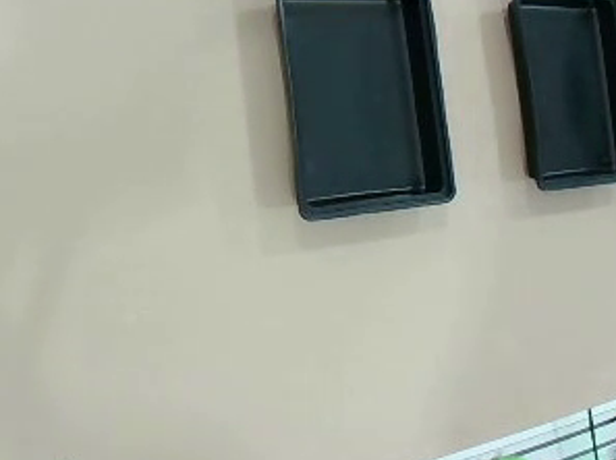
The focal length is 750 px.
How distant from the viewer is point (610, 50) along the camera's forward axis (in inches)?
27.48

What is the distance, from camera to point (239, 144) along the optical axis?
56.7 cm

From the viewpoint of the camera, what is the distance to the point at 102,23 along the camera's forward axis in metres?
0.526

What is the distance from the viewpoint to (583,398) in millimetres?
703

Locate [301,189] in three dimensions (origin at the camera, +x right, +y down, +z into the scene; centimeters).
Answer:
(-0.5, -3.0, 55.8)

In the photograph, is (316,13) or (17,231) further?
(316,13)

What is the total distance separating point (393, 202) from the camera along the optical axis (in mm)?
586

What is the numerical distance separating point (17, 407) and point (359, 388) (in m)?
0.273

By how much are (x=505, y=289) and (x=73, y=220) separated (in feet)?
1.248

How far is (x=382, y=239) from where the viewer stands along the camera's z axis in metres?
0.614

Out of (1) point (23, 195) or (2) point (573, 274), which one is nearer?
(1) point (23, 195)

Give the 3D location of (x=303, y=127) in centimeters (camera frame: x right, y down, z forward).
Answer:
(-0.3, -8.1, 58.6)

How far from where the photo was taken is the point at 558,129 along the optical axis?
0.686 m

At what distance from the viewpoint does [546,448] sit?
2.787 feet

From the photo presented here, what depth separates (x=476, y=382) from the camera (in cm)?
65.0

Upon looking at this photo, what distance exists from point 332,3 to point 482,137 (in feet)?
0.588

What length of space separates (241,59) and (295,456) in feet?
1.046

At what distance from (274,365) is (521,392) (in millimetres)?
249

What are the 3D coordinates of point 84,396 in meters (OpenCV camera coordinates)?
(-0.164, 0.122, 0.521)

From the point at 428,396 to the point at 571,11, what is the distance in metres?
0.400

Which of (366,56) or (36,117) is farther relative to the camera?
(366,56)

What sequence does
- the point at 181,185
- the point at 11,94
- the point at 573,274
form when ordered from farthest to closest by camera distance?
the point at 573,274
the point at 181,185
the point at 11,94

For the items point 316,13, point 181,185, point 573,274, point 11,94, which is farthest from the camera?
point 573,274
